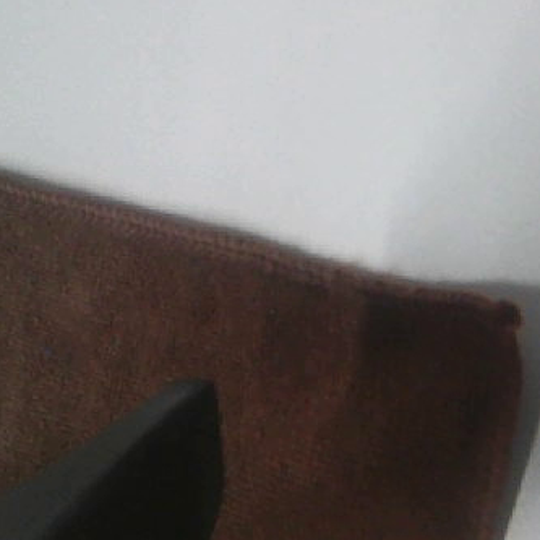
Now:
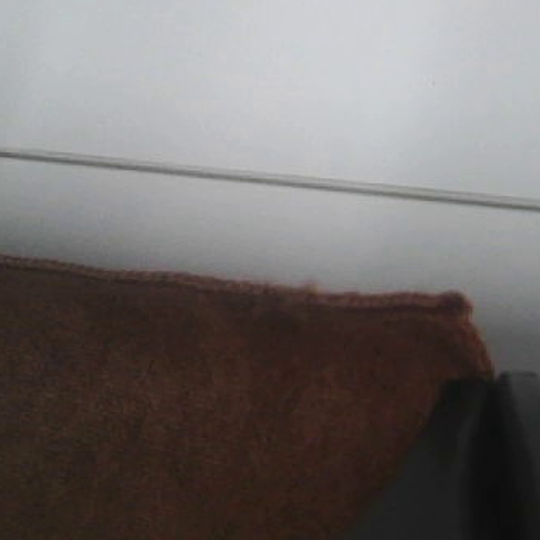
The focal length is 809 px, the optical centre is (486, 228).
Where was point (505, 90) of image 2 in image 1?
out of view
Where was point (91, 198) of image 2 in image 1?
out of view
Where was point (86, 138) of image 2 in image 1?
out of view
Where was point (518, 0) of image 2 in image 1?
out of view
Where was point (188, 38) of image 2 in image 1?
out of view
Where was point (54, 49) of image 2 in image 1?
out of view
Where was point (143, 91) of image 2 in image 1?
out of view
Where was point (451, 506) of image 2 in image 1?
on the gripper
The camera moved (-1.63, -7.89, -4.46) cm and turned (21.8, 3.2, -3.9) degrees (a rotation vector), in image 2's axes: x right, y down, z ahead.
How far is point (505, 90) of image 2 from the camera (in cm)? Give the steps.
In image 1: out of view, so can't triangulate
Depth ≈ 24.0 cm
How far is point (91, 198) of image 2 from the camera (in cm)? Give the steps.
In image 1: out of view, so can't triangulate
Depth ≈ 26.8 cm
